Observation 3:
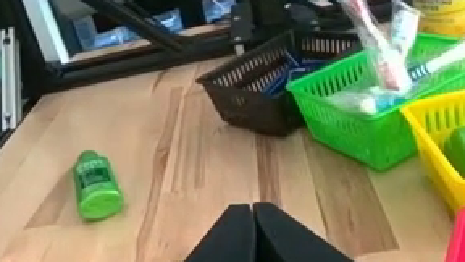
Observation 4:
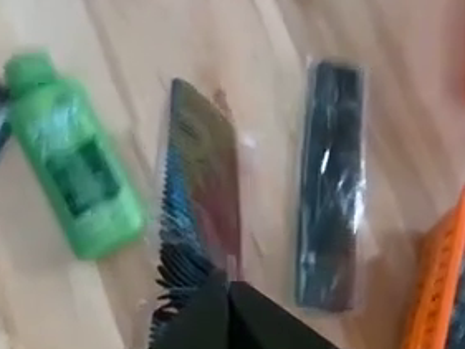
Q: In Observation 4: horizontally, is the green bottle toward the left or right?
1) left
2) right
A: 1)
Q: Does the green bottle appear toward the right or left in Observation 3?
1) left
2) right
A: 1)
